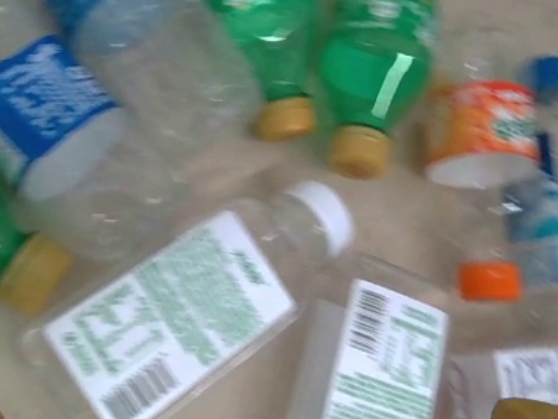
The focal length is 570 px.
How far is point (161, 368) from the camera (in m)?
0.227
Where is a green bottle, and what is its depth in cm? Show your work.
Position in the image: (380, 49)
Opposite edges: (333, 30), (433, 54)
Apparent size = sqrt((433 - 333)^2 + (54 - 30)^2) = 103 px
Physical size: about 5.3 cm
Distance from the camera = focal length * physical size / apparent size = 570 * 5.3 / 103 = 29.3 cm
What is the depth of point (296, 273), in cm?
27.5
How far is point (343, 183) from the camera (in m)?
0.324
